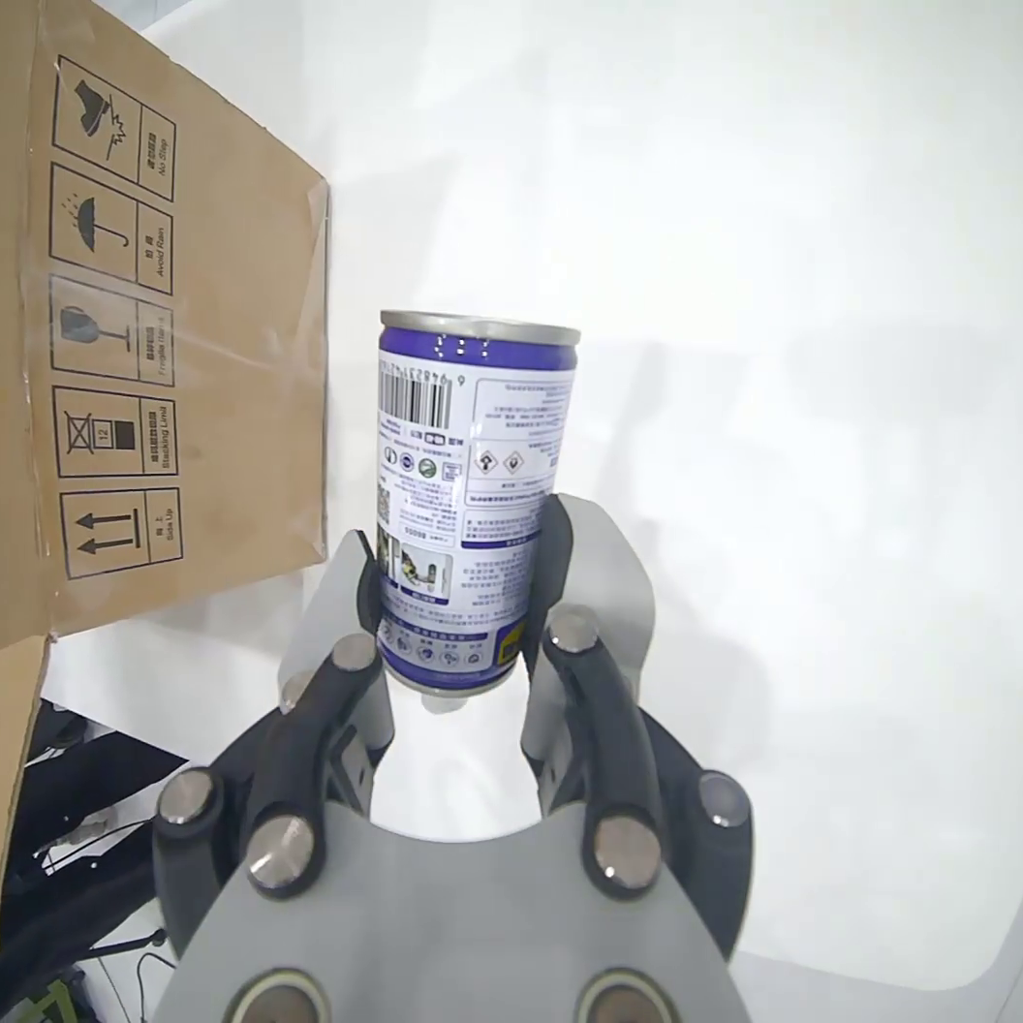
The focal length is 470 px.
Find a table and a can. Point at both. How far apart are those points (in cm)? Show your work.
Table: pixel (789, 386), depth: about 20.9 cm
Can: pixel (471, 437), depth: about 9.3 cm
Offset across the image: about 15.2 cm
Depth offset = 20.9 - 9.3 = 11.6 cm
Total distance = sqrt(offset across the image^2 + depth offset^2) = sqrt(15.2^2 + 11.6^2) = 19.1 cm
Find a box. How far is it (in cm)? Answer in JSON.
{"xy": [112, 386], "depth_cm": 18.5}
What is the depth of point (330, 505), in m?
0.317
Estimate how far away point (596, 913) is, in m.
0.060
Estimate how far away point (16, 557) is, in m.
0.160
